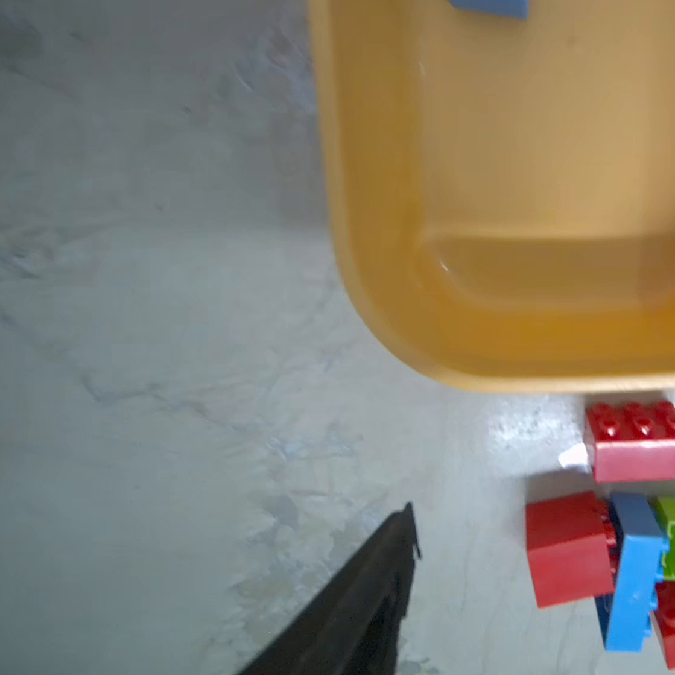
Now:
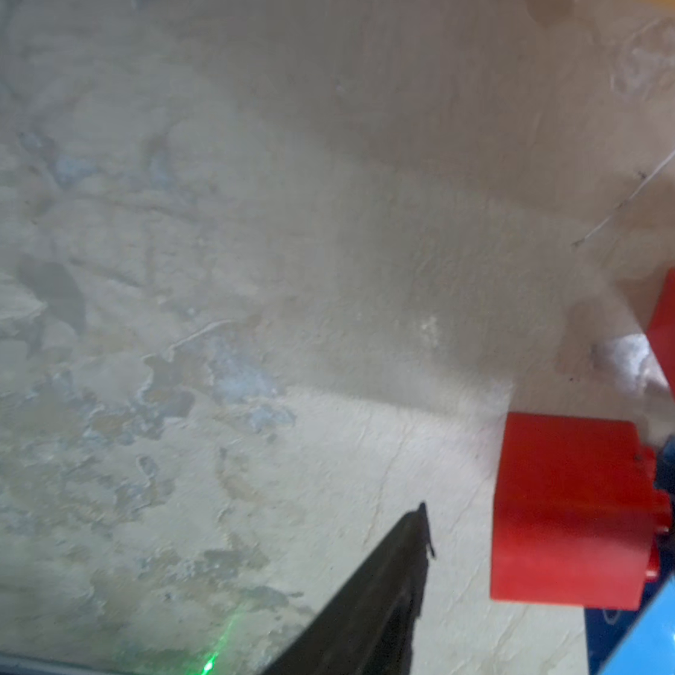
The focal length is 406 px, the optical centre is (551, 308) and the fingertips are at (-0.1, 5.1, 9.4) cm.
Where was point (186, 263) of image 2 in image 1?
[349, 477]
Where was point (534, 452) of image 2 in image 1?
[541, 520]
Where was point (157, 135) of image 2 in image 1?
[333, 421]
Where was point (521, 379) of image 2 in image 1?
[528, 485]
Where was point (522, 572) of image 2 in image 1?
[550, 586]
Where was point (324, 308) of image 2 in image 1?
[420, 478]
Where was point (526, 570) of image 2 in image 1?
[551, 584]
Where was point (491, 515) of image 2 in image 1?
[531, 568]
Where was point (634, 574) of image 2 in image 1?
[605, 572]
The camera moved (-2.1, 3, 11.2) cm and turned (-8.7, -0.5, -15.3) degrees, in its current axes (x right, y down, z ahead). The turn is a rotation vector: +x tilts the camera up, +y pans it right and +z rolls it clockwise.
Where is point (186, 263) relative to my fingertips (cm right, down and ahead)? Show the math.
Same point in image 1: (349, 477)
Lens distortion: small
Corrected for the turn = (349, 477) rotated by (8.7, 0.5, 15.3) degrees = (333, 354)
Shift in x = 333 − 186 = 147 px
Pixels from centre = 333 − 551 = -218 px
Depth = (focal length × move right − pixels from centre × move ahead) / shift = (406 × (-2.1) − (-218) × 11.2) / 147 = (-852.6 − (-2441.6)) / 147 = 1589 / 147 = 10.8 cm
Right of the camera = (x − centre x) × depth / focal length = (186 − 551) × 10.8 / 406 = -9.7 cm
Down from the camera = (y − centre y) × depth / focal length = (263 − 308) × 10.8 / 406 = -1.2 cm
From the fingertips = (right, down, depth) − fingertips = (-9.7, -1.2, 10.8) − (-0.1, 5.1, 9.4) = (-9.6, -6.3, 1.4) cm
Between the fingers? no
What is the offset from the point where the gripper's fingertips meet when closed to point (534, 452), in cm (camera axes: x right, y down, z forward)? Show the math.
Same point in image 1: (541, 520)
Lens distortion: small, but non-square pixels can throw off triangulation
Estimated depth ≈ 10.7 cm
Right of the camera ≈ -0.5 cm
Down from the camera ≈ 3.5 cm
From the fingertips = (right, down, depth) − fingertips = (-0.5, 3.5, 10.7) − (-0.1, 5.1, 9.4) = (-0.4, -1.6, 1.3) cm
Between the fingers? no
